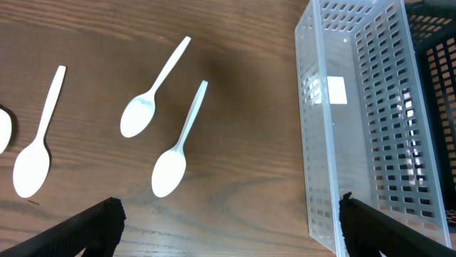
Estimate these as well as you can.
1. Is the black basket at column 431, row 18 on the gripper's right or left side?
Right!
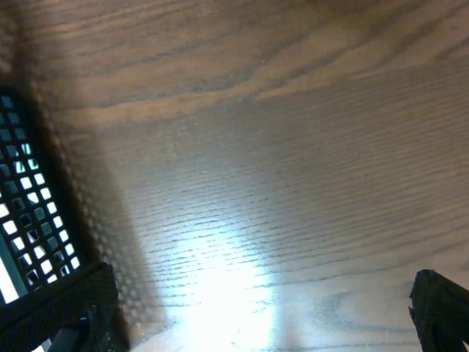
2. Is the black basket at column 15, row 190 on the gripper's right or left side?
Left!
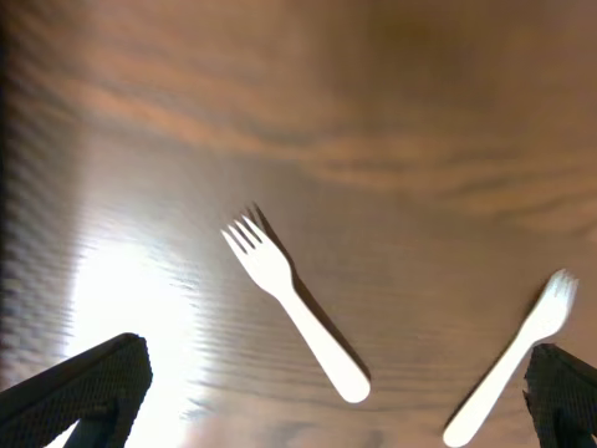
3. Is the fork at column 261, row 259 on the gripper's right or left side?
Left!
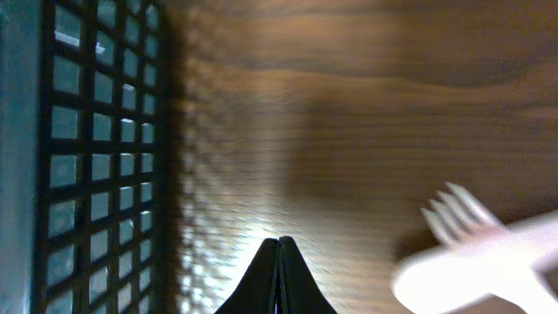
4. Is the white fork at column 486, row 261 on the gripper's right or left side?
Right!
